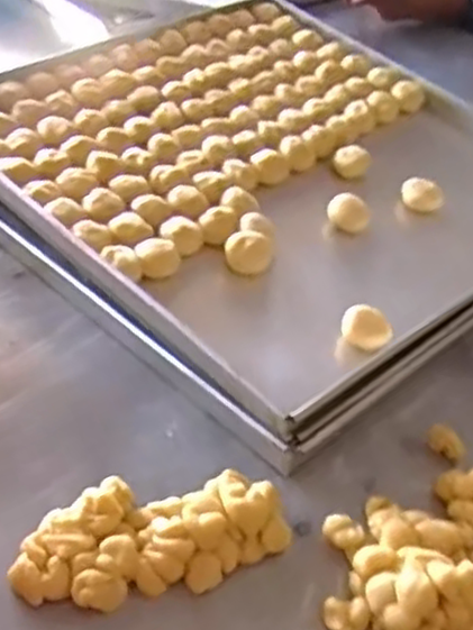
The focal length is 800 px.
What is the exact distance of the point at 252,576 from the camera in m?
0.514

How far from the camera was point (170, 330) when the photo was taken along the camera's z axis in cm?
61.8

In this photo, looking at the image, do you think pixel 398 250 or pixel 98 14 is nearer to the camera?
pixel 398 250

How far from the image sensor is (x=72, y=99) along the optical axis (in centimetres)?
85.0

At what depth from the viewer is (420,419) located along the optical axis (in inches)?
25.56

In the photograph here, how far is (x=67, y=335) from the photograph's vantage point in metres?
0.674

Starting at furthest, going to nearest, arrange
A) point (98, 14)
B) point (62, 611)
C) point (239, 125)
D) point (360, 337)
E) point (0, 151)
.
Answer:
point (98, 14) > point (239, 125) > point (0, 151) > point (360, 337) > point (62, 611)

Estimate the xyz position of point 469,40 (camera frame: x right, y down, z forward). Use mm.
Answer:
(381, -448, 1360)

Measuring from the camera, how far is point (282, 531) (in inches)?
20.96

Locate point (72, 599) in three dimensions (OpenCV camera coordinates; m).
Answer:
(-0.100, 0.173, 0.479)

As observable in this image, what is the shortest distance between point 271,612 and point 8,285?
1.261 feet

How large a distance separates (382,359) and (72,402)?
24.3 cm

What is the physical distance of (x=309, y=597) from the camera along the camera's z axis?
1.674 ft

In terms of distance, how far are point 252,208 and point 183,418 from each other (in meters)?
0.223

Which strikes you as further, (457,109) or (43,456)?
(457,109)

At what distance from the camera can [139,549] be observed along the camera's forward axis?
50.9 centimetres

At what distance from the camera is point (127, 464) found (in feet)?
1.921

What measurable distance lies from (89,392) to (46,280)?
13.9cm

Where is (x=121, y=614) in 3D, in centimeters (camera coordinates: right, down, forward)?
(-7.1, 18.5, 48.5)

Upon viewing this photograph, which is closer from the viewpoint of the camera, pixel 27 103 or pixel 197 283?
pixel 197 283

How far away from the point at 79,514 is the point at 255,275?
0.930 feet

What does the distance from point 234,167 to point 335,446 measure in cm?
31.7

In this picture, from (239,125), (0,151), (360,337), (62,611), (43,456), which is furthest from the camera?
(239,125)
